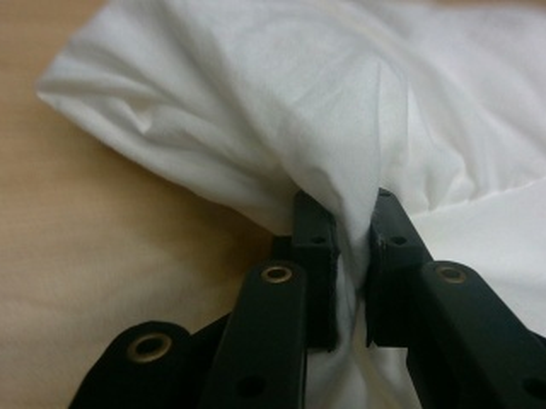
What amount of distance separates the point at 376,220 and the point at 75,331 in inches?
3.82

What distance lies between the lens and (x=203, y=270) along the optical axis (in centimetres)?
13.8

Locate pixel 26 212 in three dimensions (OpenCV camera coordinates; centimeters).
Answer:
(-8.5, 0.3, 13.6)

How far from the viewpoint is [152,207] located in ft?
0.485

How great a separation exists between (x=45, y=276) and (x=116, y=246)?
0.023 meters

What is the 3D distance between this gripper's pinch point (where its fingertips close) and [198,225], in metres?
0.061

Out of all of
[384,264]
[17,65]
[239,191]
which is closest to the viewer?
[384,264]

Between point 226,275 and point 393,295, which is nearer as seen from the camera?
point 393,295

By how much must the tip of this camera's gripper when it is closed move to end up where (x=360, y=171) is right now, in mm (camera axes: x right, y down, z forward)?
(8, -4, -12)

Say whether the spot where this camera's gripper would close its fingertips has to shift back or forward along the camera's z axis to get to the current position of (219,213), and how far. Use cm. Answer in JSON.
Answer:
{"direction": "forward", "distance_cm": 4.3}

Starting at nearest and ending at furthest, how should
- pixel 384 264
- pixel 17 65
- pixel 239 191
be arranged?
pixel 384 264, pixel 239 191, pixel 17 65

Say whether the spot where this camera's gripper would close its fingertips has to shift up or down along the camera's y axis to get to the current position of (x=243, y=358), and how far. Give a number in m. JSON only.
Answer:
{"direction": "down", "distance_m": 0.026}

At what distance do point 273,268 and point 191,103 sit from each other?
2.19 inches

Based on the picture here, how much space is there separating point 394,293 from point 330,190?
0.097 ft

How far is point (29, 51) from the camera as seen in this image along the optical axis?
6.93 inches

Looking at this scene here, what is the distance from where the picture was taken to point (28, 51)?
17.6 cm

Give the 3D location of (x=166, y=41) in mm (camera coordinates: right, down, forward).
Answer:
(-30, -46, 107)

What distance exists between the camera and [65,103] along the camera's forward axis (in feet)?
0.380

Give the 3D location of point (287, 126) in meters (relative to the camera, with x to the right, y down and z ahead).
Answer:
(0.004, -0.020, 0.098)

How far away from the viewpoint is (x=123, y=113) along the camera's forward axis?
112 mm

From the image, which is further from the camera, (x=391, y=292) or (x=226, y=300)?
(x=226, y=300)

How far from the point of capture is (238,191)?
4.38 inches

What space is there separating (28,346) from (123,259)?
36 millimetres

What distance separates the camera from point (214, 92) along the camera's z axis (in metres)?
0.105

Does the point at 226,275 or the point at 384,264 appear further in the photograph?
the point at 226,275

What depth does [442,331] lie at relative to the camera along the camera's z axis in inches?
2.27

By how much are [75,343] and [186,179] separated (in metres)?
0.060
